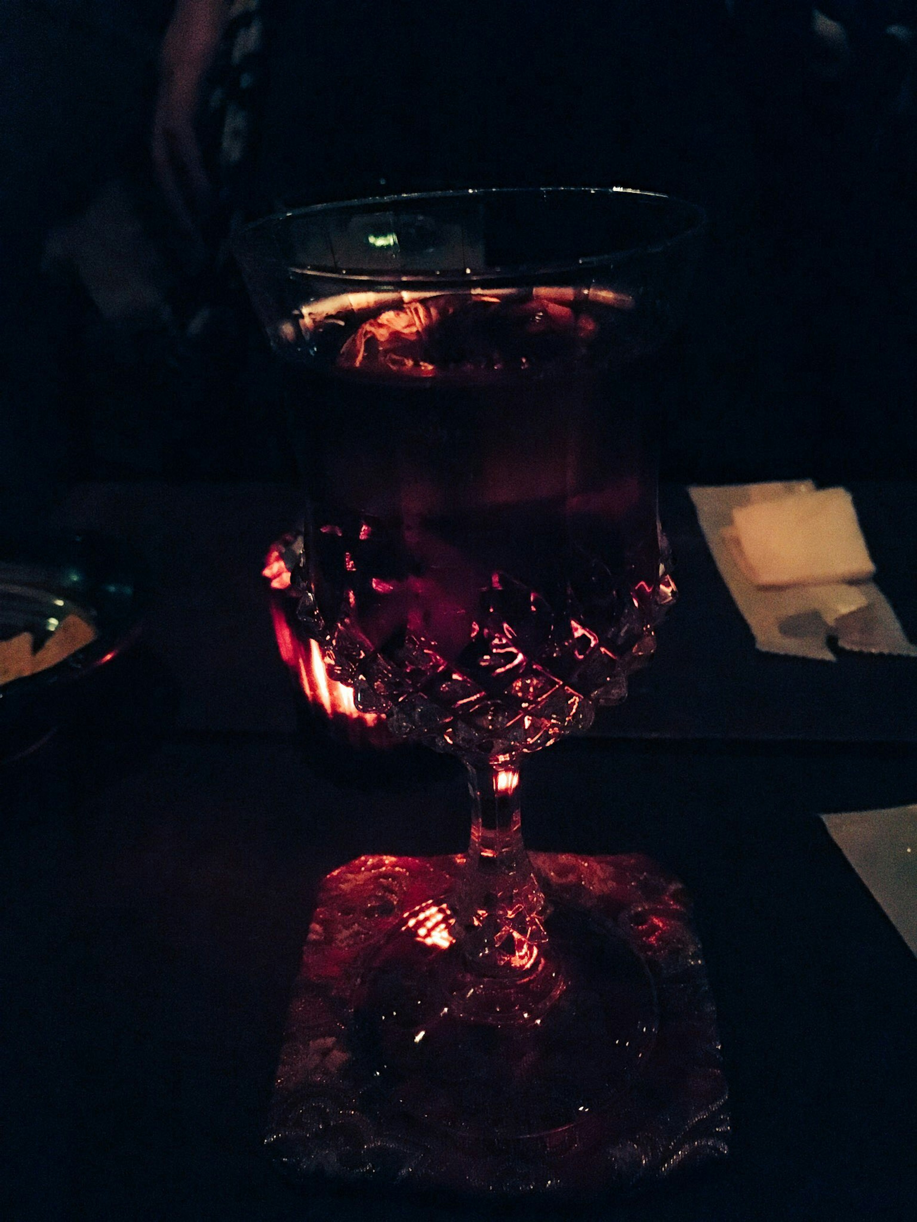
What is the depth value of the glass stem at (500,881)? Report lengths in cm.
29.8
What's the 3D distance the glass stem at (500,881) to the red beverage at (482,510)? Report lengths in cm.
9.6
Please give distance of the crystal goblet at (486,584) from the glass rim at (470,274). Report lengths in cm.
5.8
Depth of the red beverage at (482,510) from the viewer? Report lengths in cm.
24.0
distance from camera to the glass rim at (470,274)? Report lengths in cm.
21.6
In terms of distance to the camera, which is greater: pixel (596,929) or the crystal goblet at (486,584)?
pixel (596,929)
